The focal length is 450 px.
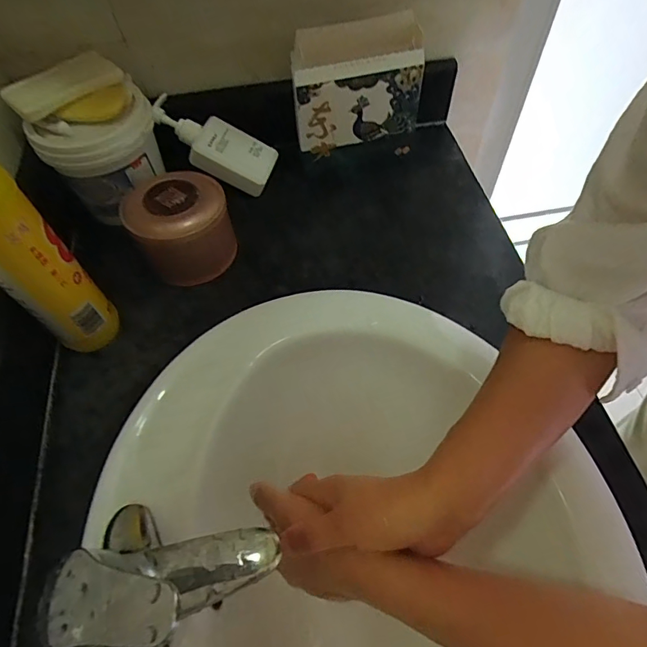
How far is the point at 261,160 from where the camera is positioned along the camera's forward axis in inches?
21.29

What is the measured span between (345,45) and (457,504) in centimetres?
46.1

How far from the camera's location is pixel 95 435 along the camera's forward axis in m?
0.399

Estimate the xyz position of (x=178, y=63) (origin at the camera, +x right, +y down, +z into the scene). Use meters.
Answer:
(-0.169, -0.302, 0.518)

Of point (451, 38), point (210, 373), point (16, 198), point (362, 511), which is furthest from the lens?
point (451, 38)

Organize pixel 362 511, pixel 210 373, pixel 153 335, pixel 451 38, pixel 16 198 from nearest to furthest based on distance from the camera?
pixel 362 511 < pixel 16 198 < pixel 210 373 < pixel 153 335 < pixel 451 38

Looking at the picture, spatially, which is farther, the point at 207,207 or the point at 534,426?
the point at 207,207

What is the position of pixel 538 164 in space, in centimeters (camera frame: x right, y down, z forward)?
(43.0, -31.9, 89.4)

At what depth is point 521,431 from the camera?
0.295m

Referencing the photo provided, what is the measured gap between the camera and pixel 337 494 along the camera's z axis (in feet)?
1.028

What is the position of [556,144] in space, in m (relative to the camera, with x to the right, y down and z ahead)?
(0.436, -0.335, 0.835)

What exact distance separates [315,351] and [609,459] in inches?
10.54

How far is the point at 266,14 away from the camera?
504 millimetres

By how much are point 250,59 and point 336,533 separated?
53.5 centimetres

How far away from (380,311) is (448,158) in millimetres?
259

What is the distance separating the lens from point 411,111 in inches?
20.66

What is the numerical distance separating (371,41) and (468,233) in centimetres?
23.4

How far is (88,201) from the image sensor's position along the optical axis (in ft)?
1.659

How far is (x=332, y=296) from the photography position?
0.464m

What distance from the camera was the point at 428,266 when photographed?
1.595 feet

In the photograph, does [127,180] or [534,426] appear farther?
[127,180]

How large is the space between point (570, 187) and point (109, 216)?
858 millimetres

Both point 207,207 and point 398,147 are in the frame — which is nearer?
point 207,207
